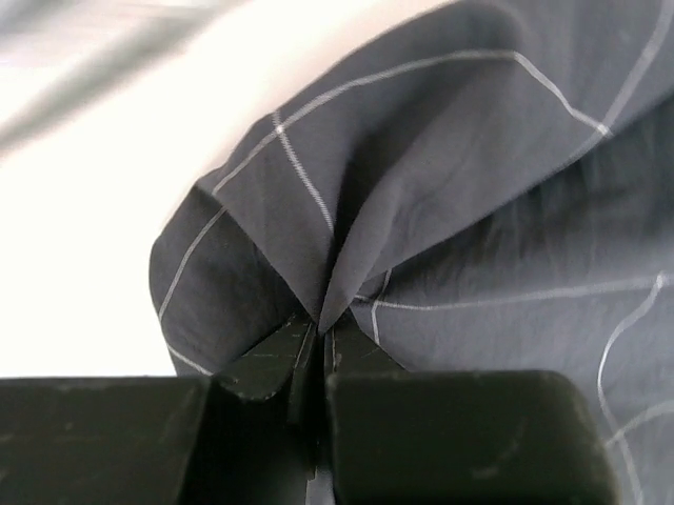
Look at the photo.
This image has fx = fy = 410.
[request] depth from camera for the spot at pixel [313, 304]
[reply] around 0.128 meters
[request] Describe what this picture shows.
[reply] Dark grey fabric with thin white lines is bunched up between two black gripper jaws, against a pale, blurry background.
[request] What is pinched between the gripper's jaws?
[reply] Dark fabric
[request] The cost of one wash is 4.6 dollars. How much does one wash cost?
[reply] 4.6 dollars
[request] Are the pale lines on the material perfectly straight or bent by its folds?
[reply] Bent by the folds
